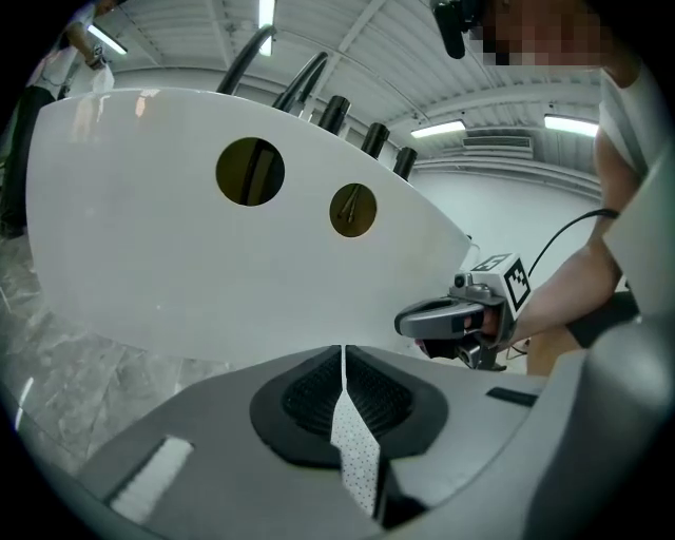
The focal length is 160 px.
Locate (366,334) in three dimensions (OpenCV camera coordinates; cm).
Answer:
(8.9, 22.5, 51.0)

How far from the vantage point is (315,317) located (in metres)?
0.389

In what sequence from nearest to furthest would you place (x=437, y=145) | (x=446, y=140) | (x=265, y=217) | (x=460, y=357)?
(x=460, y=357) → (x=265, y=217) → (x=446, y=140) → (x=437, y=145)

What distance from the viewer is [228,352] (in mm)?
331

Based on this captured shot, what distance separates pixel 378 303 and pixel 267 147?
0.452m

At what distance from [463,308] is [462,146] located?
4.053m

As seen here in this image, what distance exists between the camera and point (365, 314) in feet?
1.508

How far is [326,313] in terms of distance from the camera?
397mm

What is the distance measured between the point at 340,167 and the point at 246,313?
13.79 inches

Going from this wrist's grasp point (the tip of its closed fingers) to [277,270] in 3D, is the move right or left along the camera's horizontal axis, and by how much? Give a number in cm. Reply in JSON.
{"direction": "left", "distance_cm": 12.9}

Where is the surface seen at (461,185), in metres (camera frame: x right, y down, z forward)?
(2.633, -1.808, 2.744)

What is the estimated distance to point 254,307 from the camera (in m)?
0.312

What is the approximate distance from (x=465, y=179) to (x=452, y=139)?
890 millimetres

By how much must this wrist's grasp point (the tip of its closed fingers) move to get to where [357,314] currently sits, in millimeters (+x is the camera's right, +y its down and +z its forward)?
(41, 80, 335)

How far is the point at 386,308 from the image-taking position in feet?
1.604

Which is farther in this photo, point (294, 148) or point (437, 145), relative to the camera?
point (437, 145)

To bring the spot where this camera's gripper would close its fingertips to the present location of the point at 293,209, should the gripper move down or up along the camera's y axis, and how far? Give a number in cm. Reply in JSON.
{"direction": "up", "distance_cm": 15.7}

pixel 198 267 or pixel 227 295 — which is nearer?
pixel 198 267

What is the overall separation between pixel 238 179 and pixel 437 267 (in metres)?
0.603

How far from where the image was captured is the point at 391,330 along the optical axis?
1.866ft

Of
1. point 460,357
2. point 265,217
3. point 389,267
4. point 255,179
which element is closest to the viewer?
point 460,357

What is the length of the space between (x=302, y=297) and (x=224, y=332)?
0.667ft

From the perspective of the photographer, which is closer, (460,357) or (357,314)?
(460,357)

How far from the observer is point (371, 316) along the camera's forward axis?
0.477 metres

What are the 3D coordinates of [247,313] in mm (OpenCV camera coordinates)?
(-200, 99, 310)

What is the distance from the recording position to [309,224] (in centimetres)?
28.7

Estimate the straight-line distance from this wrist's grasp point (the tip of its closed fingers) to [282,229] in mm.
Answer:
230
